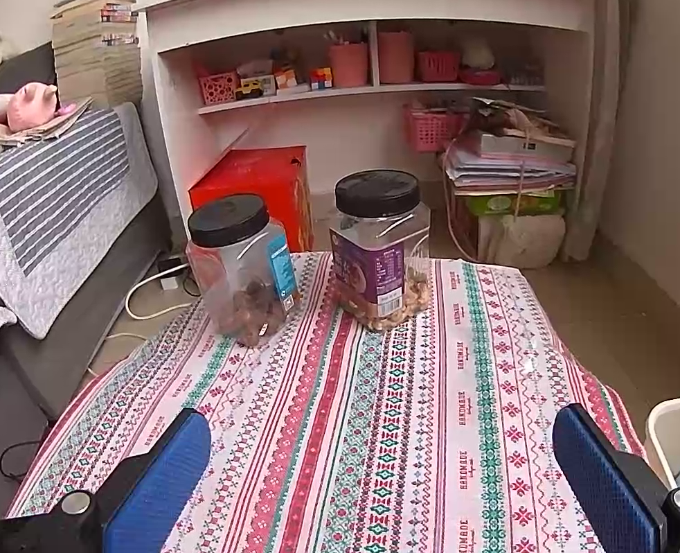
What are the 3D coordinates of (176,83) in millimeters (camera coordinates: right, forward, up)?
(-402, 904, 464)

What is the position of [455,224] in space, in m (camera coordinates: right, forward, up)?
(0.308, 1.113, 0.141)

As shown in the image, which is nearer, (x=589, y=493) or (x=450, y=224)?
(x=589, y=493)

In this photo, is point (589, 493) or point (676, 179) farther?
point (676, 179)

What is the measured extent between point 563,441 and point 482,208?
97.2cm

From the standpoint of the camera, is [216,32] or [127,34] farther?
[127,34]

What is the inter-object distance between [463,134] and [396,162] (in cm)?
35.9

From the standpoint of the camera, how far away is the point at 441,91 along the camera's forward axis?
3.847ft

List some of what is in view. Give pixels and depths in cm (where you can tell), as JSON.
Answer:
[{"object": "patterned tablecloth", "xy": [363, 459], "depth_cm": 35.9}, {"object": "grey sofa", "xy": [10, 251]}, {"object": "red box", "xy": [260, 182], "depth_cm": 99.7}]

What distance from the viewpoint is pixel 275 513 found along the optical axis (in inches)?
12.51

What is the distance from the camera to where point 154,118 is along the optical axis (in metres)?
1.162

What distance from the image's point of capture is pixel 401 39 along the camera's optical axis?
100.4 centimetres

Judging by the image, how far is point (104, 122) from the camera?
0.909 meters

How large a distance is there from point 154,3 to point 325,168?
30.43 inches

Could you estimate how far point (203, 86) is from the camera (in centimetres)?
106.5

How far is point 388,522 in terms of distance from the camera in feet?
0.992

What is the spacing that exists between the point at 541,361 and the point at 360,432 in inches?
8.30

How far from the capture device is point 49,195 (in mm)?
716
